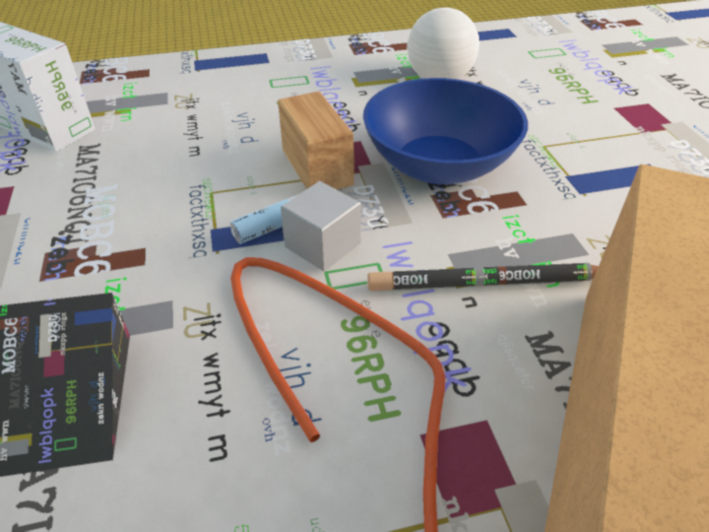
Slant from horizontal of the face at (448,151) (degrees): 0
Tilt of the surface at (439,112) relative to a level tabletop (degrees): 52
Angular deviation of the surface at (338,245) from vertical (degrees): 0
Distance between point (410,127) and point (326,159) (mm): 87
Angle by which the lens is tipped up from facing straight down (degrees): 46
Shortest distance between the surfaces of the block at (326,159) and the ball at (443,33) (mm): 105
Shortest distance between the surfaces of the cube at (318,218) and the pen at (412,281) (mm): 23
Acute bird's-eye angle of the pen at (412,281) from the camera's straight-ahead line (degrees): 86
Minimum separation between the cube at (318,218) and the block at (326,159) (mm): 25
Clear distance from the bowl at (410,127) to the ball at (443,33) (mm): 40
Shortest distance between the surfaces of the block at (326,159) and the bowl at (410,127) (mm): 12
